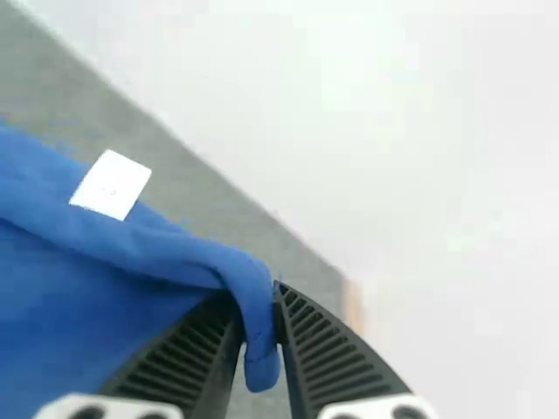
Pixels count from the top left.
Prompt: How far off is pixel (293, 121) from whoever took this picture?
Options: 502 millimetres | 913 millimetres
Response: 502 millimetres

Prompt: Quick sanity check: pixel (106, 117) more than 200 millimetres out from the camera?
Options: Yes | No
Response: Yes

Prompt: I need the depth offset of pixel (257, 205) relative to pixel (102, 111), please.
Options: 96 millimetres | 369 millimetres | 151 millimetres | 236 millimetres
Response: 151 millimetres

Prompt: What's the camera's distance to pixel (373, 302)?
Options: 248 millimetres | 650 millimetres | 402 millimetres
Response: 650 millimetres

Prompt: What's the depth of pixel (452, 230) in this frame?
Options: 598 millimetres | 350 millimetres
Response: 598 millimetres

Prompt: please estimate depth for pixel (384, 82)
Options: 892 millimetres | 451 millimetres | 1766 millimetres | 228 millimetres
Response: 451 millimetres

